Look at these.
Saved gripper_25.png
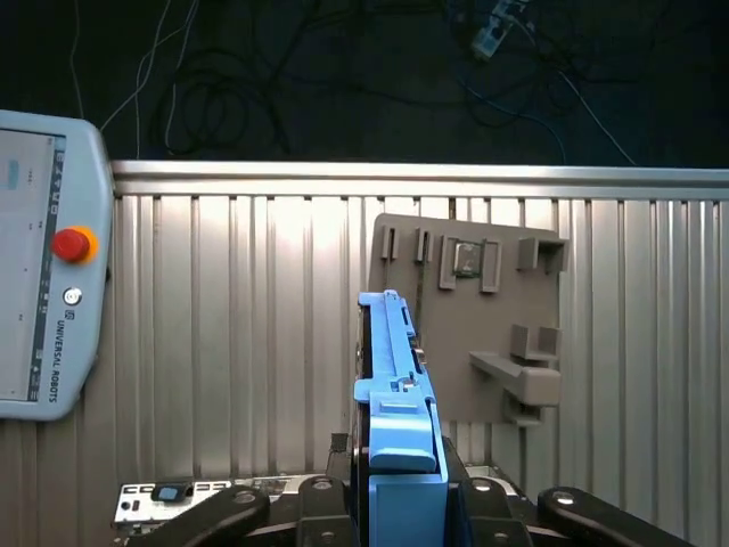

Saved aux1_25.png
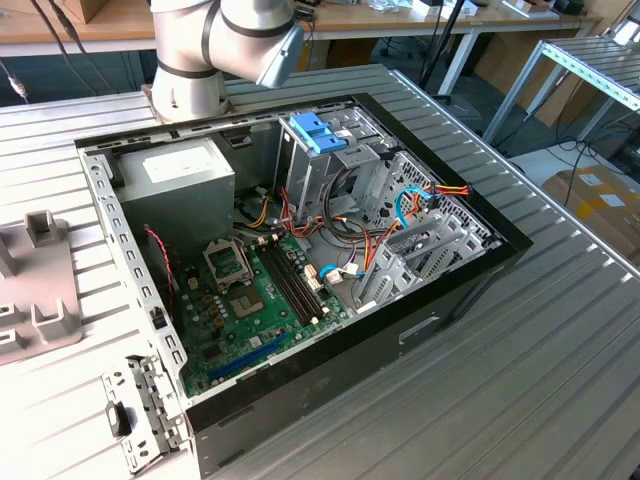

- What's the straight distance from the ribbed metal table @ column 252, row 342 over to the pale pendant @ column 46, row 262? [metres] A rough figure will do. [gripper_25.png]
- 0.21 m.
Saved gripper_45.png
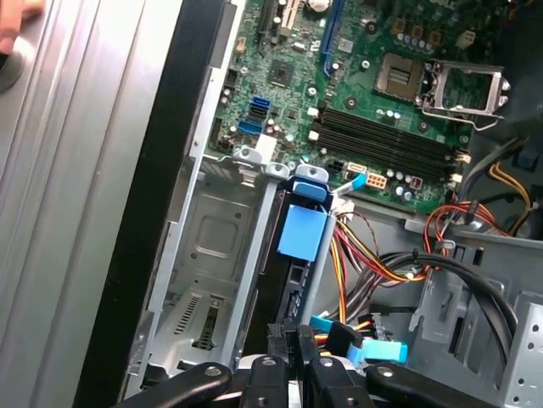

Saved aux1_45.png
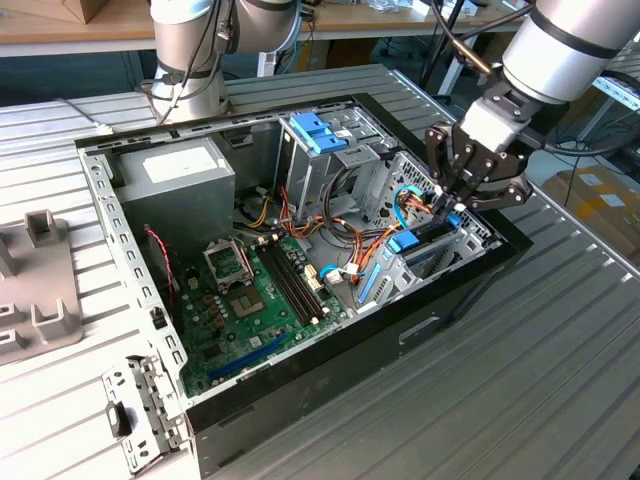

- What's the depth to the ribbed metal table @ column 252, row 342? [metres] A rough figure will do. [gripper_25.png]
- 0.48 m.
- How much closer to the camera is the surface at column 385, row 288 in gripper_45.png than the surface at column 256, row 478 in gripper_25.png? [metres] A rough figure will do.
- 0.13 m.
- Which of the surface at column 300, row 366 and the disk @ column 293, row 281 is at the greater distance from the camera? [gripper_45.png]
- The disk @ column 293, row 281.
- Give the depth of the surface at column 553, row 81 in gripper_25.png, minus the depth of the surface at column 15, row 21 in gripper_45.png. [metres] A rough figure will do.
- 1.13 m.
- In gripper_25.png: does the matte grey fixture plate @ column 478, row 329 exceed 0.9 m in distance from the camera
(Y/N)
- N.
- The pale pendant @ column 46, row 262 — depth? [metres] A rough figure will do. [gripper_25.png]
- 0.44 m.
